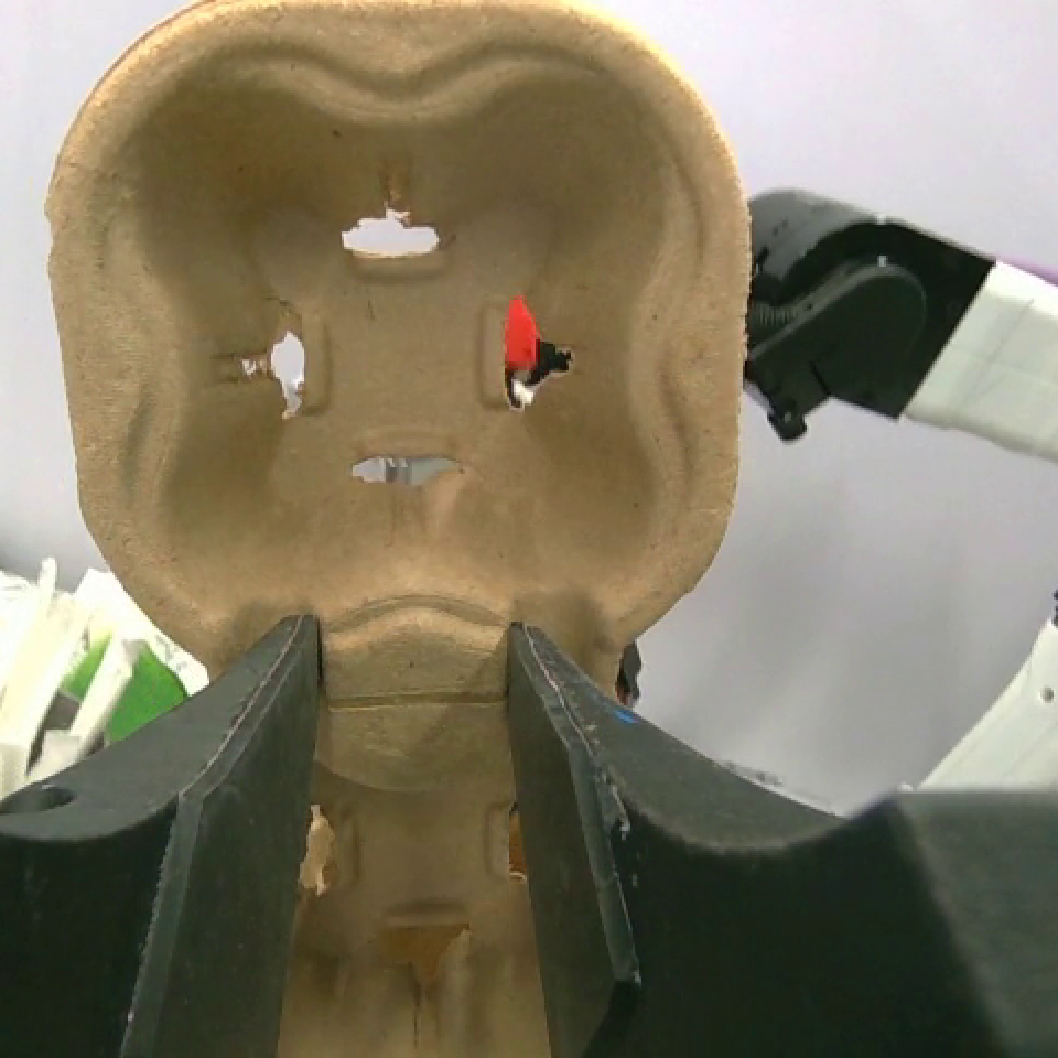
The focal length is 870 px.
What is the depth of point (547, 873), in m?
0.104
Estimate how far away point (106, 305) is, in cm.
13.2
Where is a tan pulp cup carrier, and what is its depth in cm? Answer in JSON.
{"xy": [523, 126], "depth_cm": 13.5}
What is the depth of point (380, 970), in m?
0.196
